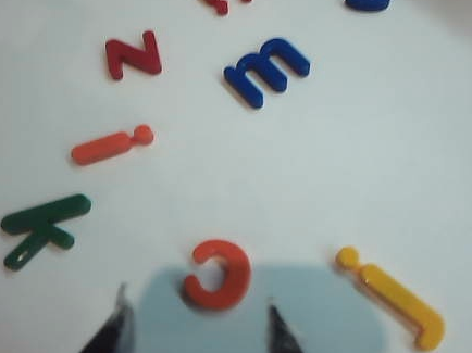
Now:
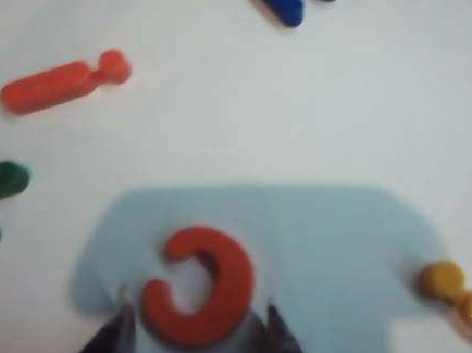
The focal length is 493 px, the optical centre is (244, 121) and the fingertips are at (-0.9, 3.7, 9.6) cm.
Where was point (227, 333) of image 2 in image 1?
[236, 302]
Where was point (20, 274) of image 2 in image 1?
[89, 264]
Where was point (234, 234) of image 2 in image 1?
[236, 242]
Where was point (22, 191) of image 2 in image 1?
[87, 213]
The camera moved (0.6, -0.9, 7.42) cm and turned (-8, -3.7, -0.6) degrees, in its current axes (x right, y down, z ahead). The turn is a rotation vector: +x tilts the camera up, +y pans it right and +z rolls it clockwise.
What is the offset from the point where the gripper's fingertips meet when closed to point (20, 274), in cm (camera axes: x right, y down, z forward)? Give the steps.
Same point in image 1: (89, 264)
Lens distortion: small
Without the rotation = (89, 264) rotated by (8, 3.7, 0.6) degrees = (126, 189)
Shift in x = 126 − 20 = 106 px
Pixels from centre = 126 − 244 = -118 px
Depth = (focal length × move right − pixels from centre × move ahead) / shift = (493 × 0.6 − (-118) × 7.42) / 106 = (295.8 − (-875.56)) / 106 = 1171.36 / 106 = 11.1 cm
Right of the camera = (x − centre x) × depth / focal length = (20 − 244) × 11.1 / 493 = -5.0 cm
Down from the camera = (y − centre y) × depth / focal length = (274 − 121) × 11.1 / 493 = 3.4 cm
Offset = (right, down, depth) − fingertips = (-5.0, 3.4, 11.1) − (-0.9, 3.7, 9.6) = (-4.1, -0.3, 1.5) cm
Is that point where the fingertips would close? maybe
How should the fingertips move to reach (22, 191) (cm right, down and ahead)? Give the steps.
Same point in image 1: (87, 213)
Lens distortion: small
Without the rotation = (87, 213) rotated by (8, 3.7, 0.6) degrees = (123, 141)
Shift in x = 123 − 22 = 101 px
Pixels from centre = 123 − 244 = -121 px
Depth = (focal length × move right − pixels from centre × move ahead) / shift = (493 × 0.6 − (-121) × 7.42) / 101 = (295.8 − (-897.82)) / 101 = 1193.62 / 101 = 11.8 cm
Right of the camera = (x − centre x) × depth / focal length = (22 − 244) × 11.8 / 493 = -5.3 cm
Down from the camera = (y − centre y) × depth / focal length = (191 − 121) × 11.8 / 493 = 1.7 cm
Offset = (right, down, depth) − fingertips = (-5.3, 1.7, 11.8) − (-0.9, 3.7, 9.6) = (-4.4, -2.0, 2.2) cm
Is that point where the fingertips would close? no
